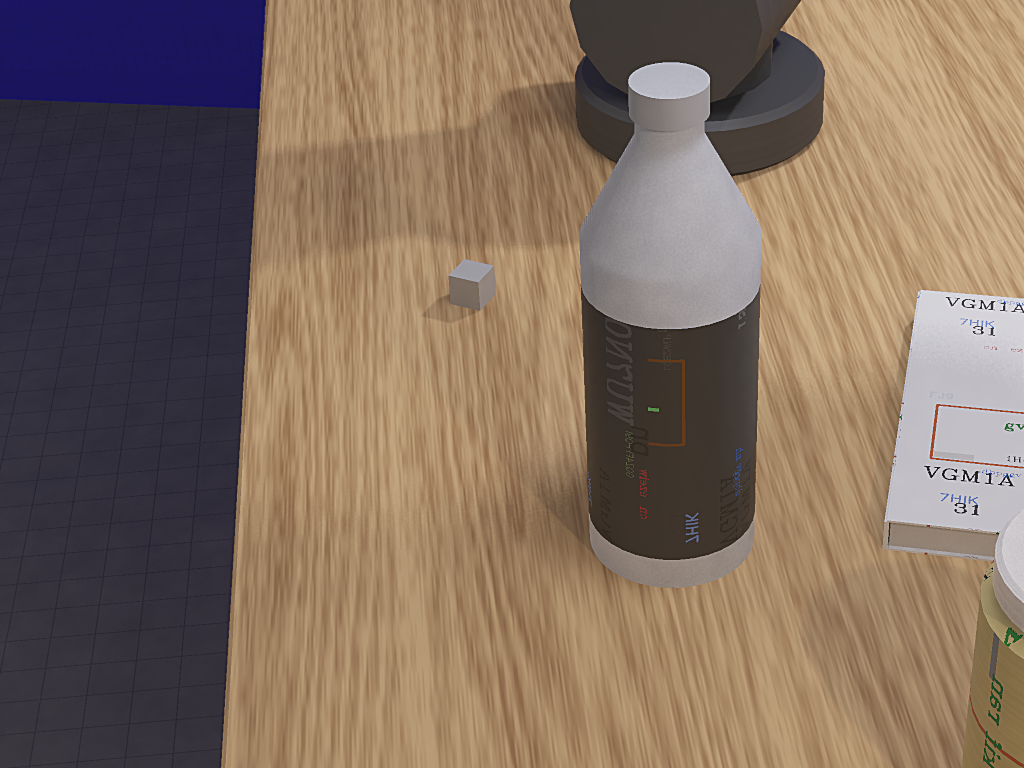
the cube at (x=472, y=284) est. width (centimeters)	2.4
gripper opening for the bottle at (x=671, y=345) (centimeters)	6.9
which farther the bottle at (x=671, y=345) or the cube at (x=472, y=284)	cube
